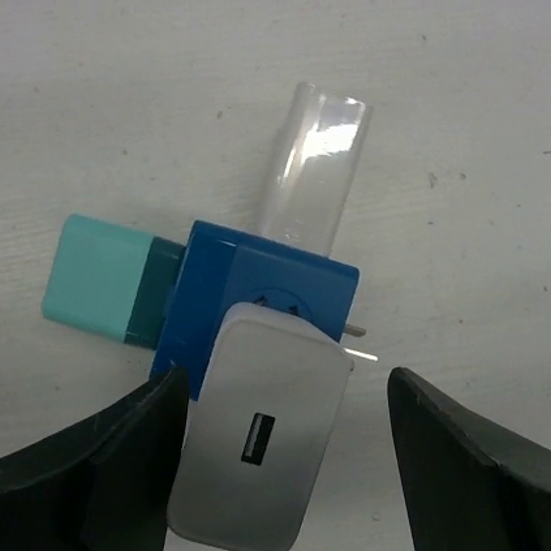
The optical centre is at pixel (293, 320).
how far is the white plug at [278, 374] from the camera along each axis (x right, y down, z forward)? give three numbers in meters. (-0.003, 0.012, 0.117)
